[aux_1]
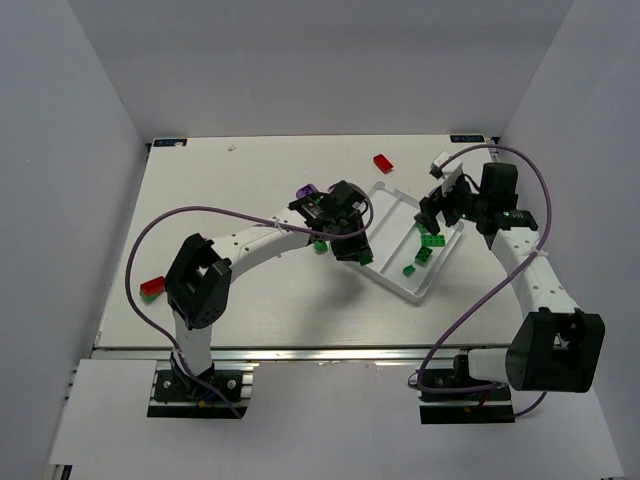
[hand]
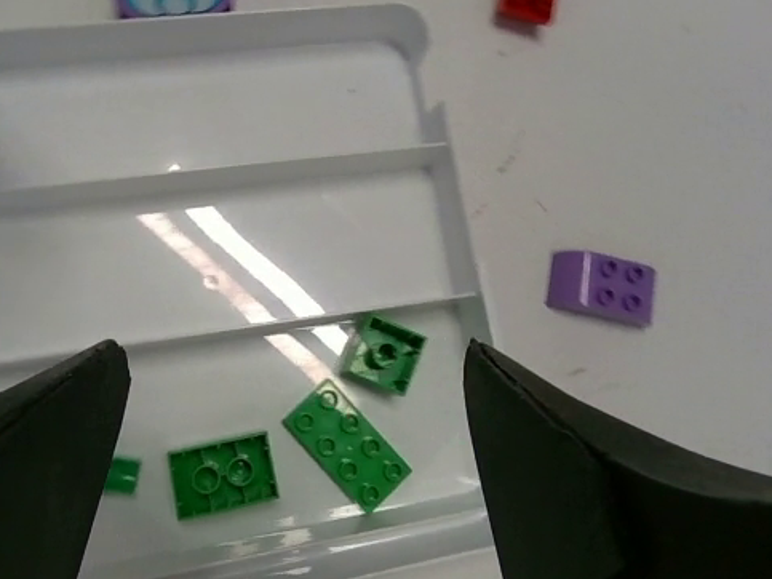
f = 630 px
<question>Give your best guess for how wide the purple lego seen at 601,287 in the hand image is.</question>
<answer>1.4 in</answer>
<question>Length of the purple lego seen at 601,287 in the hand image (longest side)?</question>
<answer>2.2 in</answer>
